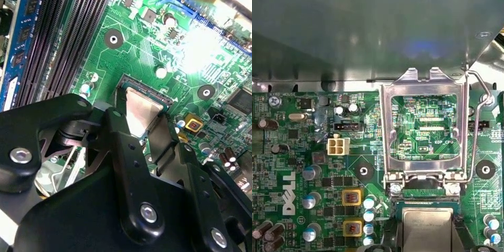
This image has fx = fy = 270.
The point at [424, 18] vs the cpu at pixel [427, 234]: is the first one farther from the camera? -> No.
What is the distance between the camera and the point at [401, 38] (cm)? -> 10.6
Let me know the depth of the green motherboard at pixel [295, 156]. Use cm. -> 17.4
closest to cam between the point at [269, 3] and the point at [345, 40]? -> point at [269, 3]
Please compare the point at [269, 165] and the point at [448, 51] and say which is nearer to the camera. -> point at [448, 51]
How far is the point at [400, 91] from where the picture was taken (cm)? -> 14.6
